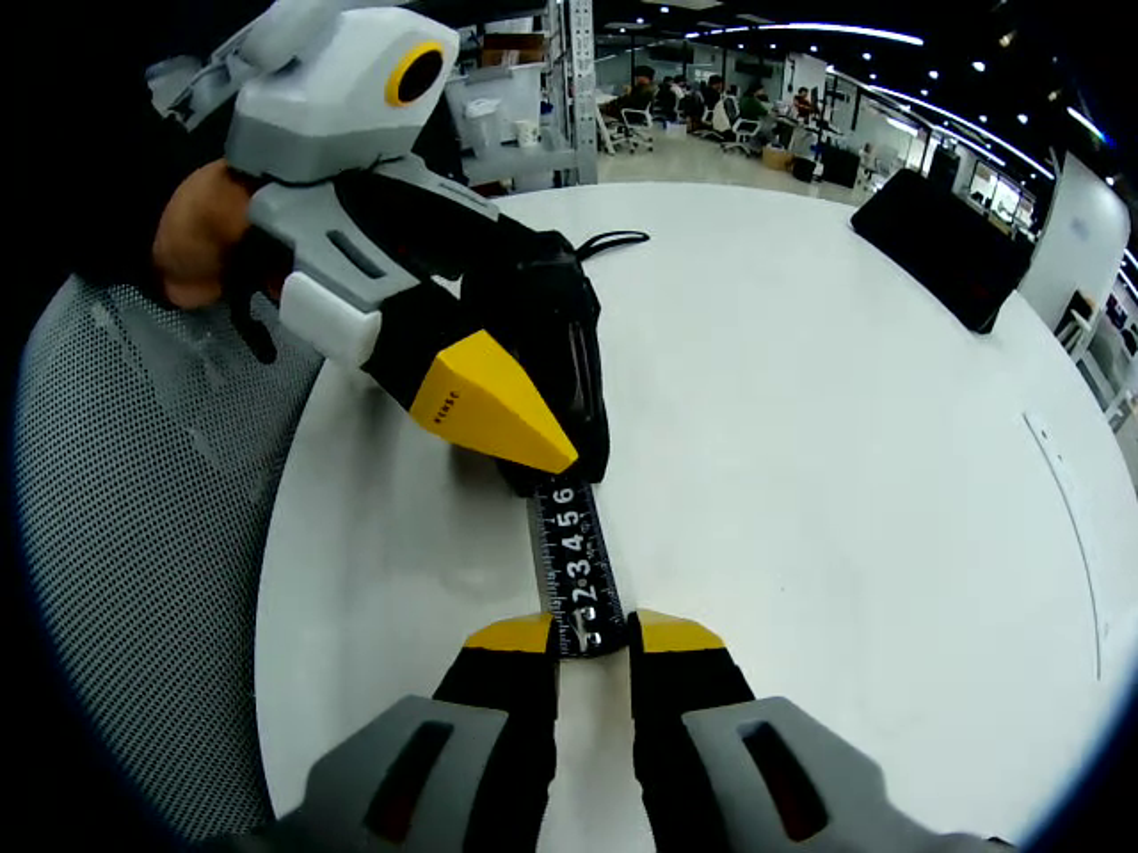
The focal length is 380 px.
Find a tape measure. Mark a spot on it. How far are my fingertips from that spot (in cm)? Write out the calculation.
Where the fingertips would meet: pixel (595, 608), depth ≈ 12.5 cm
Tape measure: pixel (575, 569), depth ≈ 11.8 cm
Forward = object depth − fingertip depth = 11.8 − 12.5 = -0.7 cm
Right of the fingertips ≈ -0.7 cm
Down from the fingertips ≈ -1.8 cm
Distance = √(forward² + right² + down²) = √((-0.7)² + (-0.7)² + (-1.8)²) = 2.1 cm
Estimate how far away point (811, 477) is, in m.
0.153
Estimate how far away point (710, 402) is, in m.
0.182
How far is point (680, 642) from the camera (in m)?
0.084
